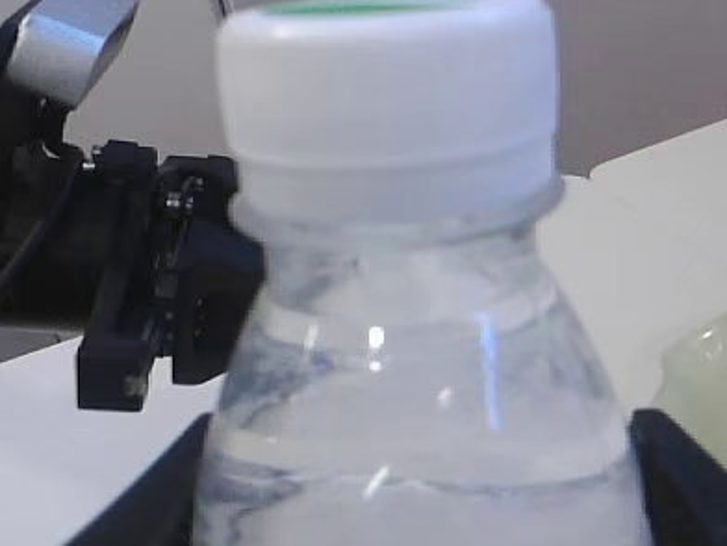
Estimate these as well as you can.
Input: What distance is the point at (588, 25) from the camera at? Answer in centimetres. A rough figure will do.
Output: 150 centimetres
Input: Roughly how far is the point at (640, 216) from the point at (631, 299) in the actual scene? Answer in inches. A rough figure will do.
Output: 5 inches
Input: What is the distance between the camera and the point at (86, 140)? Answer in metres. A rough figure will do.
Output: 1.35 metres
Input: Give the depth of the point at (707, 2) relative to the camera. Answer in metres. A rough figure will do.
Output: 1.54 metres
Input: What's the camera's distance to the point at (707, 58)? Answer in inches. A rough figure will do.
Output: 63 inches
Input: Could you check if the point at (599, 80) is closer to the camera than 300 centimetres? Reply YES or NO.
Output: YES
